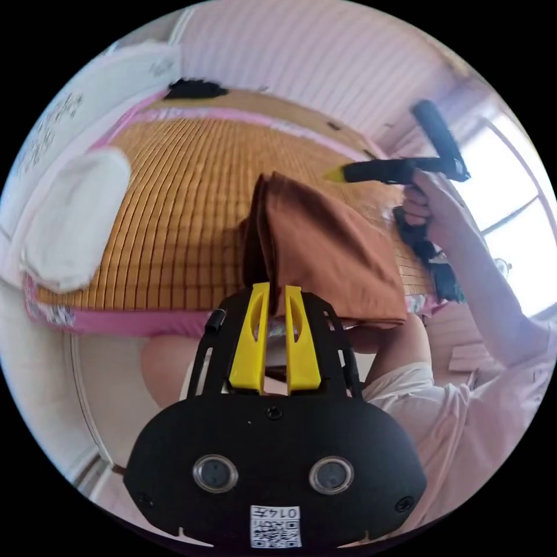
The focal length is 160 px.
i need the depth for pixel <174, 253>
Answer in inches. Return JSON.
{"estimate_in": 11.0}

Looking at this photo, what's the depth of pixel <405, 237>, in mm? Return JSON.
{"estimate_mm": 638}

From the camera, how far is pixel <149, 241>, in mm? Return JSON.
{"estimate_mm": 263}

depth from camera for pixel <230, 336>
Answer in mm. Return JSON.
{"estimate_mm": 78}

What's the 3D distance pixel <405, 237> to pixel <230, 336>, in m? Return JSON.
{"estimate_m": 0.880}

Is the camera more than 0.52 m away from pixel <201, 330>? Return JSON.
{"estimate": false}

